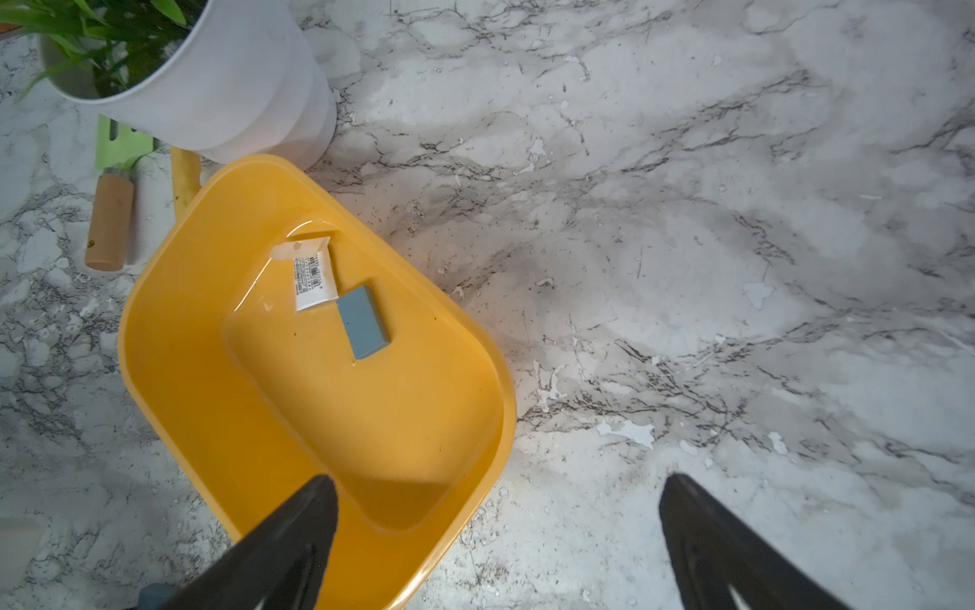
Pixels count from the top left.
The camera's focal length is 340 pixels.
The blue eraser at (363,325), relative to the gripper: left side or right side?
(1) right
(2) left
(2)
What's the distance from my viewpoint to the blue eraser at (363,325)?
(1) 2.3 cm
(2) 5.0 cm
(3) 24.1 cm
(4) 11.0 cm
(3)
